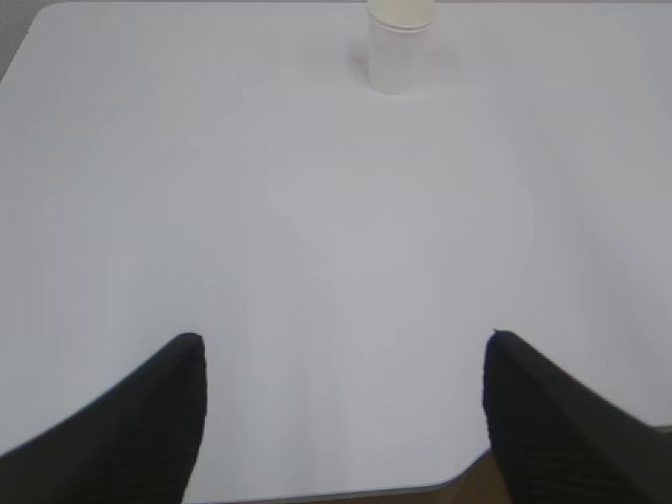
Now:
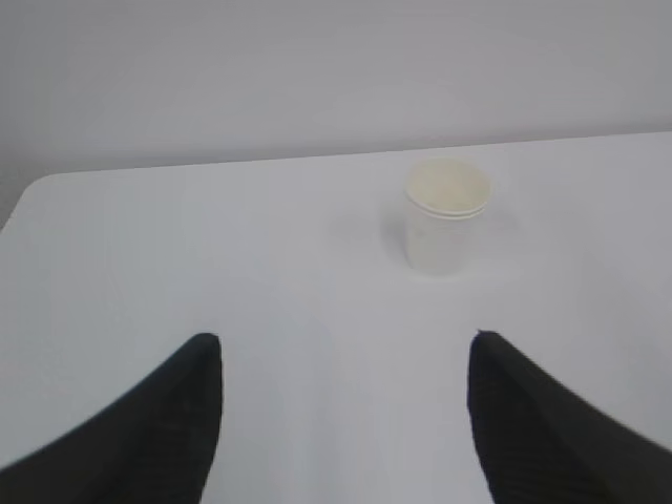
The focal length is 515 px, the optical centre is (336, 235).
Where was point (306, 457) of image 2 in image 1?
[284, 197]
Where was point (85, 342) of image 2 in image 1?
[107, 123]
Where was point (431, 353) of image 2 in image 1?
[381, 141]
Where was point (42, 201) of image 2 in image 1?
[54, 24]
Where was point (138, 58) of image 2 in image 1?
out of view
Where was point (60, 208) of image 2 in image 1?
[71, 30]
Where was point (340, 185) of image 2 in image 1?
[316, 25]
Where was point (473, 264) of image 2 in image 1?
[420, 86]
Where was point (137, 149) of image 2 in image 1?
out of view
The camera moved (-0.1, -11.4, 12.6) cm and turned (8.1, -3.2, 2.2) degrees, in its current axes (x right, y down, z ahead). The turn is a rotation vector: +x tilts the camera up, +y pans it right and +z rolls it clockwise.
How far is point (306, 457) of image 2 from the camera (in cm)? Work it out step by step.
Match in image 1: (284, 197)
Lens distortion: small
Corrected for the turn = (284, 197) rotated by (-8.1, 3.2, -2.2) degrees = (313, 271)
Parallax in y = 271 - 457 = -186 px
Pixels from centre = 271 - 235 = 36 px
Depth = (focal length * move down - pixels from centre * move ahead) / parallax = (515 * (-11.4) - 36 * 12.6) / (-186) = (-5871 - 453.6) / (-186) = -6324.6 / (-186) = 34.0 cm
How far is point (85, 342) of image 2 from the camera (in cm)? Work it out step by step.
Match in image 1: (107, 123)
Lens distortion: small
Corrected for the turn = (107, 123) rotated by (-8.1, 3.2, -2.2) degrees = (142, 207)
Parallax in y = 207 - 342 = -135 px
Pixels from centre = 207 - 235 = -28 px
Depth = (focal length * move down - pixels from centre * move ahead) / parallax = (515 * (-11.4) - (-28) * 12.6) / (-135) = (-5871 - (-352.8)) / (-135) = -5518.2 / (-135) = 40.9 cm
